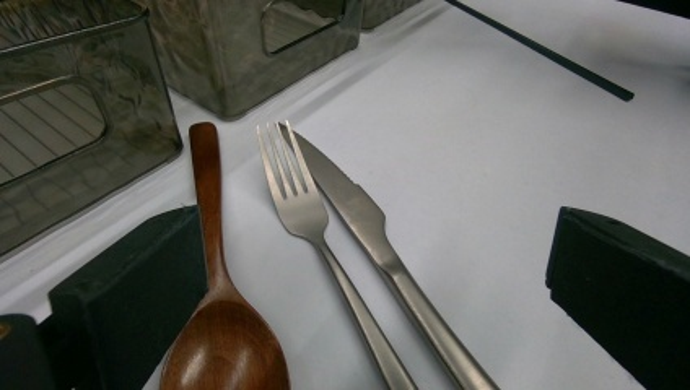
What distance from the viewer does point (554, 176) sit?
0.219 metres

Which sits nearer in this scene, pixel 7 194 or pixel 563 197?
pixel 7 194

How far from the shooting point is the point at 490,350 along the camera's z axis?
0.145 metres

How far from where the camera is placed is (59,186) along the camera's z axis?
0.502ft

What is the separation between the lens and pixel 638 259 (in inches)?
2.49

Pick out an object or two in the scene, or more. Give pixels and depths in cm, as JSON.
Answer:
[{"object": "brown wooden spoon", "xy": [218, 324], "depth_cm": 12.9}]

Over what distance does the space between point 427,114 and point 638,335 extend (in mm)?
203

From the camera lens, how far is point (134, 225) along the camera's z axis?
0.555 feet

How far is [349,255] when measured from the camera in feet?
0.556

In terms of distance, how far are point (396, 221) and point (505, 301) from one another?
0.063 meters

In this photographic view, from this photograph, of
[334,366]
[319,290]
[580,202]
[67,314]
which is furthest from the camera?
[580,202]

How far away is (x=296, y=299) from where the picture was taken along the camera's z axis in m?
0.153

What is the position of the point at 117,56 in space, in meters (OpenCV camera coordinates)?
(-0.095, -0.058, 0.147)

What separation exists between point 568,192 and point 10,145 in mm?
319

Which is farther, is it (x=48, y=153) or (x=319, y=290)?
(x=48, y=153)

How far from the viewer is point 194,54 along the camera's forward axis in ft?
0.653

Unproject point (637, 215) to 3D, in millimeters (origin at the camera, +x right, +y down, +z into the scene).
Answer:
(169, 12, 203)

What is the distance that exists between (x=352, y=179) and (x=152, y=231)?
0.137m
